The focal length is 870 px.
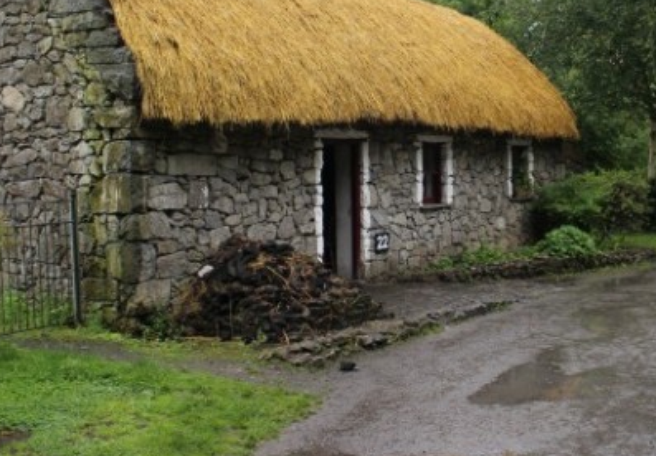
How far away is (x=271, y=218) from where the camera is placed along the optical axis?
12.4m

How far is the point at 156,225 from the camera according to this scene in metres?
10.6

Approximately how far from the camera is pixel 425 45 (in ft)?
53.9

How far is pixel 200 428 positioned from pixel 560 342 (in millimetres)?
4925

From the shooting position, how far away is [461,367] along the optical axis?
8.95m

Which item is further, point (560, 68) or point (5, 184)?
point (560, 68)

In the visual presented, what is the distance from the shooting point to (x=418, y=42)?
53.7 ft

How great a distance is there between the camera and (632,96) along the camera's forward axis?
21.3m

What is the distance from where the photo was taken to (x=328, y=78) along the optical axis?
1262 cm

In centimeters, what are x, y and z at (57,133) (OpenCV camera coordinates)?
(-345, -122, 1120)

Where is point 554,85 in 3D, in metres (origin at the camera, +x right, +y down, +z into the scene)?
(5.69, -3.59, 21.45)

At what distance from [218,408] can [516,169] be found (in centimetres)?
1292

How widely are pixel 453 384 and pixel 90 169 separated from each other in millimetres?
5290

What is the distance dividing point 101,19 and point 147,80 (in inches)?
43.0

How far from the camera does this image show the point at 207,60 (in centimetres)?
1090

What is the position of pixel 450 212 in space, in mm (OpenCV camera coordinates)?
(2309, -297, 16316)

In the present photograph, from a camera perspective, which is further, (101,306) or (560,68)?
(560,68)

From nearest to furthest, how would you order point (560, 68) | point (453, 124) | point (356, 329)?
point (356, 329) → point (453, 124) → point (560, 68)

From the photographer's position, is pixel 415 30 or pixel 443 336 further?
pixel 415 30

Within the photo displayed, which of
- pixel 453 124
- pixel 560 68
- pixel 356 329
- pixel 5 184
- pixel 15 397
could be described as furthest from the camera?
pixel 560 68

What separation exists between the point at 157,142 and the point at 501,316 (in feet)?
16.8

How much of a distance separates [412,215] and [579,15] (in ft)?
28.5

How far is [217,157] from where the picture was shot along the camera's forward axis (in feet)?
37.5
